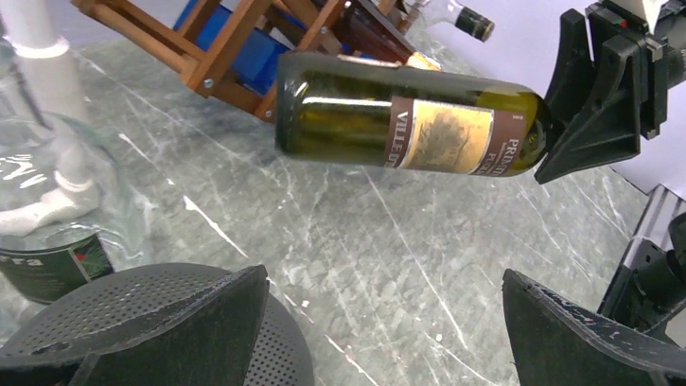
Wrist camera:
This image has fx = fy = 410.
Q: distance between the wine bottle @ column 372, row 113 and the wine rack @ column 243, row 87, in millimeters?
181mm.

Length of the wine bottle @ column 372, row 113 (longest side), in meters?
0.203m.

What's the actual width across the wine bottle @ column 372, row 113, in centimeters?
6.8cm.

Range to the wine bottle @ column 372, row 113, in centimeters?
26.5cm.

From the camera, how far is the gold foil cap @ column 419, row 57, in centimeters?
47.1cm.

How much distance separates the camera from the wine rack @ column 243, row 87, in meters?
0.379m.

